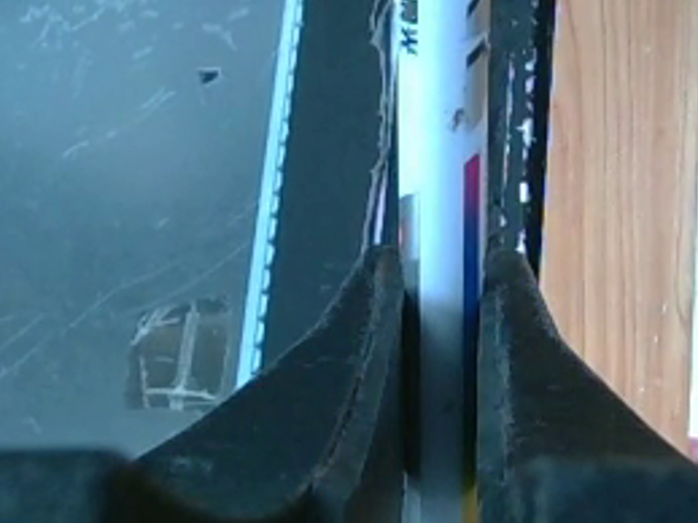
- camera depth of the spot at pixel (x=508, y=211): 0.380 m
- the spot at pixel (x=605, y=87) vs the spot at pixel (x=41, y=33) farther: The spot at pixel (x=41, y=33)
- depth at the spot at pixel (x=111, y=133): 0.526 m
- estimated depth of the spot at pixel (x=578, y=516): 0.033 m
- point-to-point distance the spot at pixel (x=578, y=516)–the spot at pixel (x=41, y=33): 0.591 m
- range to the spot at pixel (x=553, y=136): 0.373 m
- depth to the spot at pixel (x=634, y=359): 0.337 m
